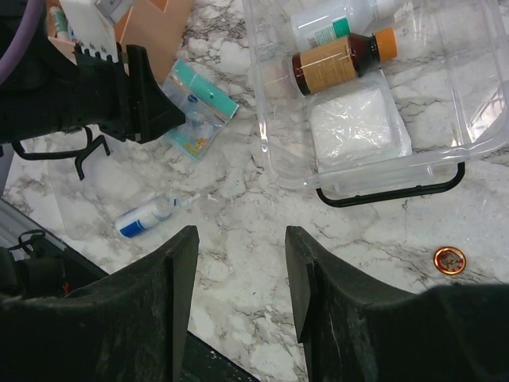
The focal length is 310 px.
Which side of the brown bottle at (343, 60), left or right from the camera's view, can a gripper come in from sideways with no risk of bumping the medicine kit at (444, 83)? left
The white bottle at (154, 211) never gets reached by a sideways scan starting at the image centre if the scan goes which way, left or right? right
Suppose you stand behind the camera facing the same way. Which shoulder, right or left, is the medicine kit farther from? left
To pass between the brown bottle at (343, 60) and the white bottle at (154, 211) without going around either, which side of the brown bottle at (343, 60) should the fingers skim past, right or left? left
